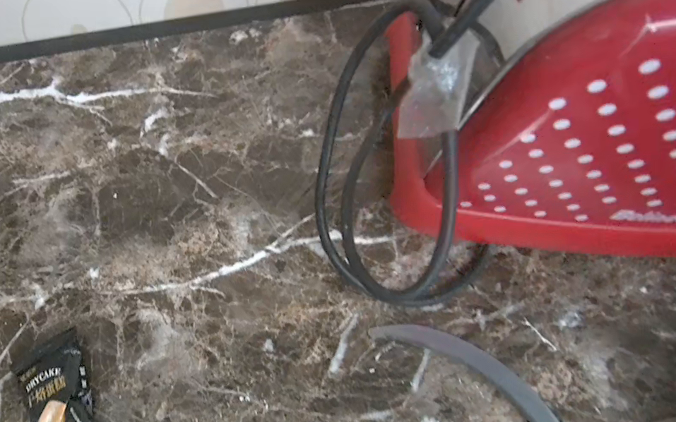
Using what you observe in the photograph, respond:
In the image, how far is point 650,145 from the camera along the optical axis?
0.931ft

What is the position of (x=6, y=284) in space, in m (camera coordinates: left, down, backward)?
(0.244, 0.049, -0.301)

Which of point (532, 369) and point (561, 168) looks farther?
point (532, 369)

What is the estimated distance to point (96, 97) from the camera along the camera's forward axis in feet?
1.244

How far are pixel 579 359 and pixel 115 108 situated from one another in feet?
1.253

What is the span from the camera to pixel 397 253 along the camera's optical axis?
1.210ft

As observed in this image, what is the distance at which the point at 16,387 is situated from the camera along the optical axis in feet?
0.900

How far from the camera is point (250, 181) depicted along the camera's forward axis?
0.371 meters

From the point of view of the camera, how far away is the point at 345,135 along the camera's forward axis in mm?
403

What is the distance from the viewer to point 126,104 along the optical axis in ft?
1.251

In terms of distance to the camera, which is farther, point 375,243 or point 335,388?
point 375,243

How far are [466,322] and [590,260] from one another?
0.329 feet

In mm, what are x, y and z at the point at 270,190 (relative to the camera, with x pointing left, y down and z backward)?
(54, -14, -371)

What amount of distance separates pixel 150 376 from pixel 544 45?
0.276 m

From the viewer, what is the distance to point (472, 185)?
32.1 cm

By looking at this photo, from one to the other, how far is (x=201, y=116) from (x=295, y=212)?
0.365 ft

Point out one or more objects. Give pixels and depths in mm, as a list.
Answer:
- small black snack packet (55,404): 258 mm

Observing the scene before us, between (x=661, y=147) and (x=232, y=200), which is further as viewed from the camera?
(x=232, y=200)
